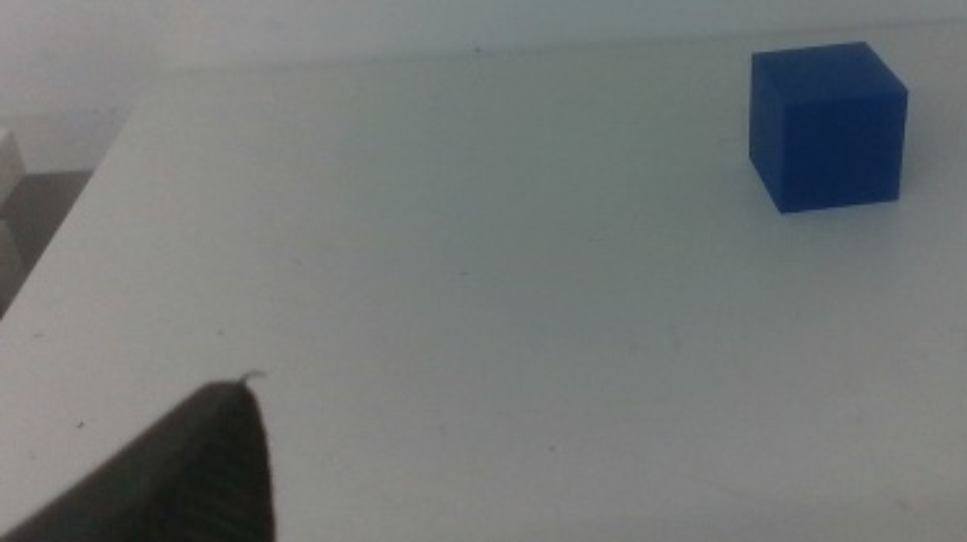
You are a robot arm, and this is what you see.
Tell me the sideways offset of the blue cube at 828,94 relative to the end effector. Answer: Probably 90 millimeters right.
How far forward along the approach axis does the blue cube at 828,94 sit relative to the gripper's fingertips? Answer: The blue cube at 828,94 is 333 millimeters ahead.
